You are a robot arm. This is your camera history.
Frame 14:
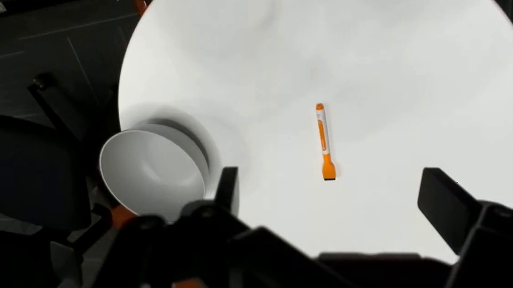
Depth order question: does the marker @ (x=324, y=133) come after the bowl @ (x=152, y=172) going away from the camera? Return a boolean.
false
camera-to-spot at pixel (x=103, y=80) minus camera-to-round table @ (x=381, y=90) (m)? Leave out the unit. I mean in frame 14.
1.06
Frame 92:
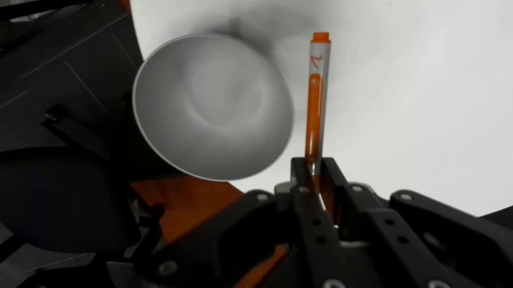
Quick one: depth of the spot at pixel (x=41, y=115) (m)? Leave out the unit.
1.38
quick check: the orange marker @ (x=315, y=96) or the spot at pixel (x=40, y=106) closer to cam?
orange marker @ (x=315, y=96)
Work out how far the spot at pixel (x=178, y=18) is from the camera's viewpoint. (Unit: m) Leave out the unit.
0.33
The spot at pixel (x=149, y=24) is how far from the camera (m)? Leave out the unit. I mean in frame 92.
0.33
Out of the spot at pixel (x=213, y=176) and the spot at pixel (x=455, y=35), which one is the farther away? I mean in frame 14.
spot at pixel (x=213, y=176)
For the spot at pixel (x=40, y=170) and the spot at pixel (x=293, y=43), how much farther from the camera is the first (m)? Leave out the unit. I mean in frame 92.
0.60
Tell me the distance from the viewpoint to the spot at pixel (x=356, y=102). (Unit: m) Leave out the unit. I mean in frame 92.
0.36
